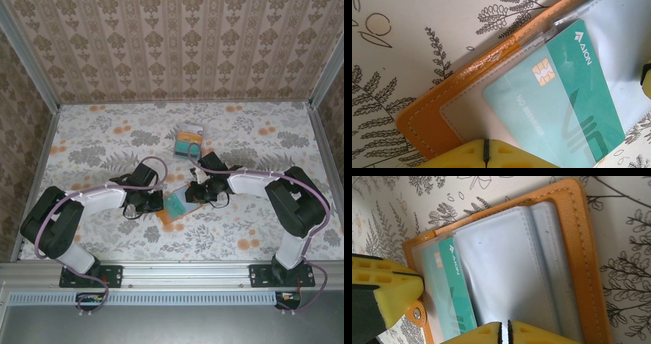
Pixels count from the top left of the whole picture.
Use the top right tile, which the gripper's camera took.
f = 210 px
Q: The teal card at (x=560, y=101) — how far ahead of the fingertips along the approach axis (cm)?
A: 1.4 centimeters
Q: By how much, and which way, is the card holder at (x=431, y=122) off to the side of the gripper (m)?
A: 0.021 meters to the left
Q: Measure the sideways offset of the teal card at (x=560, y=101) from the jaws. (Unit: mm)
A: 36 millimeters to the right
